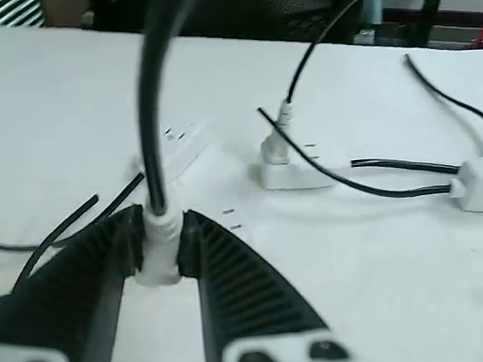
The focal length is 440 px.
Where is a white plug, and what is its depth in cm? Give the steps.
Position in the image: (469, 187)
Endpoints: (468, 161), (468, 211)
Apparent span = 211 - 161 = 50 px
Physical span ~ 3.0 cm
Depth = focal length * physical span / apparent span = 440 * 3.0 / 50 = 26.4 cm
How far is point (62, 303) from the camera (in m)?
0.090
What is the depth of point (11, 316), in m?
0.085
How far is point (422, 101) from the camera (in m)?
0.353
